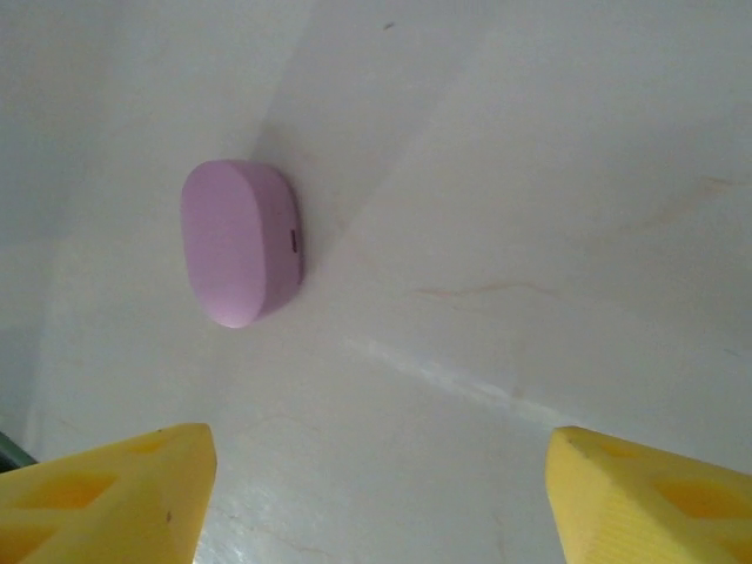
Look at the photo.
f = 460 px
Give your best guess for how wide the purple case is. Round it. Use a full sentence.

The estimated width of the purple case is 0.05 m.

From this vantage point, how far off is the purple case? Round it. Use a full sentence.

The picture puts the purple case at a depth of 0.16 m.

